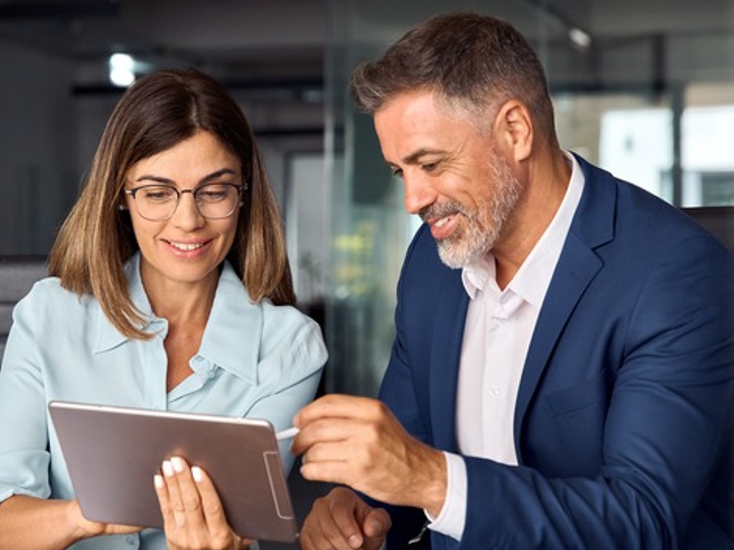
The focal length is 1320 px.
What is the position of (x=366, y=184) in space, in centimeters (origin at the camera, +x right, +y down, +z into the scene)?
(0, -33, 473)

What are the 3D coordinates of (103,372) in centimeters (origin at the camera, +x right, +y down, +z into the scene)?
(-39, 14, 195)

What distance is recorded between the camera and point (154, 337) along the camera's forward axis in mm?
1965

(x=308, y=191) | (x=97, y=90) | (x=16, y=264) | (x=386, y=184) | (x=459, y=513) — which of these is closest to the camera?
(x=459, y=513)

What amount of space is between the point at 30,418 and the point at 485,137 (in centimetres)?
75

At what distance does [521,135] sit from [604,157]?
2.95m

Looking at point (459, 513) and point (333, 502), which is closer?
point (459, 513)

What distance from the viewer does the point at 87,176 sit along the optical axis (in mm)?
2089

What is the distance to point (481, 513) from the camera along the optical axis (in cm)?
140

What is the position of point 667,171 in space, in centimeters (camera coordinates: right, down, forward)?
(105, -36, 462)

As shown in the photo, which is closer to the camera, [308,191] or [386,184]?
[386,184]

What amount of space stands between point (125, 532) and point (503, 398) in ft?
1.83

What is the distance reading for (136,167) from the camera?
1.96 m

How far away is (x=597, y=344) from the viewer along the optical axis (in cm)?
170

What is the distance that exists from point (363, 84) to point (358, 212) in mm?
2879

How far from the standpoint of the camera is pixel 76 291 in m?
2.00

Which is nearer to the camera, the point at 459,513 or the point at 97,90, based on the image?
the point at 459,513

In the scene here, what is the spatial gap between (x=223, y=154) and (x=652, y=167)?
2.93 metres

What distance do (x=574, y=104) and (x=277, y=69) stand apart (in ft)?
23.5

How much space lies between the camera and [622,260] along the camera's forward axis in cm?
174

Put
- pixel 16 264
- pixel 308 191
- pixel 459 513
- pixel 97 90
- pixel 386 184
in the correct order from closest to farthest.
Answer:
pixel 459 513
pixel 16 264
pixel 386 184
pixel 97 90
pixel 308 191

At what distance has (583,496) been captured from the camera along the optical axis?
4.77 feet

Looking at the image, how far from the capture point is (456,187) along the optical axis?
183 cm
